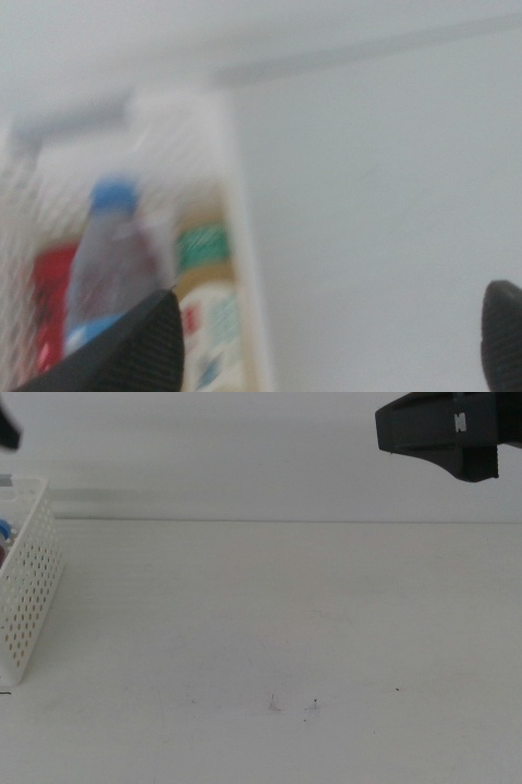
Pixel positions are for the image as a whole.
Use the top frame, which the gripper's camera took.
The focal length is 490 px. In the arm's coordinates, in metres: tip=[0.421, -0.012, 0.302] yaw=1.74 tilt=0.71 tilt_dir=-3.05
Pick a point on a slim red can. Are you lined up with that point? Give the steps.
Slim red can: at (52, 300)
Going straight down, the gripper lands at: (303, 358)
Error right in the picture ≈ -0.194 m
Error up in the picture ≈ 0.048 m
Picture right, in the arm's axes = (cos(yaw), sin(yaw)) = (cos(1.74), sin(1.74)) = (-0.168, 0.986)
Picture up, in the arm's axes = (-sin(yaw), cos(yaw)) = (-0.986, -0.168)
Move = error right · picture right + error up · picture up = -0.194 · (-0.168, 0.986) + 0.048 · (-0.986, -0.168) = (-0.015, -0.199) m
New position = tip + move = (0.421, -0.012) + (-0.015, -0.199) = (0.406, -0.211) m
Length of the move = √((-0.015)² + (-0.199)²) = 0.200 m
Lined up (within 0.02 m)? 0.200 ≥ 0.02, so no
